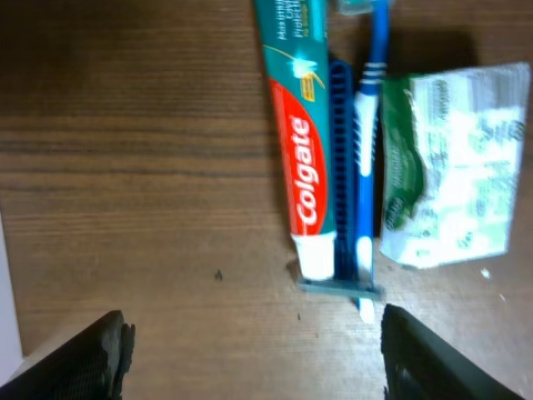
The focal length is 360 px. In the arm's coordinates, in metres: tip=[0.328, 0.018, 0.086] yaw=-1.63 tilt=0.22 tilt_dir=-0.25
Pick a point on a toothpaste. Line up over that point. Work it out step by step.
Toothpaste: pixel (292, 18)
Where the gripper would land: (234, 227)
Gap right in the picture ≈ 0.024 m
Gap up in the picture ≈ 0.098 m
Picture right, in the arm's axes = (cos(yaw), sin(yaw)) = (cos(-1.63), sin(-1.63)) = (-0.059, -0.998)
Picture up, in the arm's axes = (-sin(yaw), cos(yaw)) = (0.998, -0.059)
Move = gap right × picture right + gap up × picture up = 0.024 × (-0.059, -0.998) + 0.098 × (0.998, -0.059) = (0.096, -0.030) m
New position = tip + move = (0.328, 0.018) + (0.096, -0.030) = (0.424, -0.012) m
Length of the move = √(0.096² + (-0.030)²) = 0.101 m
Lined up to begin with (within 0.02 m)? 0.101 ≥ 0.02, so no
